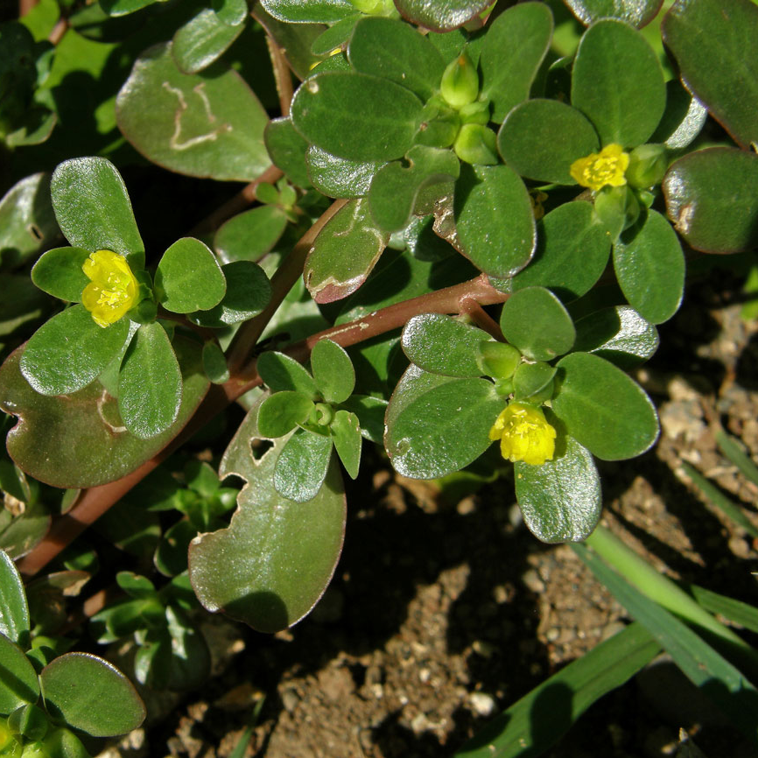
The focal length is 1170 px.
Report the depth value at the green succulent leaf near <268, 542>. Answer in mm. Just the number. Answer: 126
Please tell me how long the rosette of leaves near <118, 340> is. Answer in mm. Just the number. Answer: 29
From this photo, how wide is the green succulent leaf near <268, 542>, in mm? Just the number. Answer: 16
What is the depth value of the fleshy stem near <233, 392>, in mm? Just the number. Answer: 127
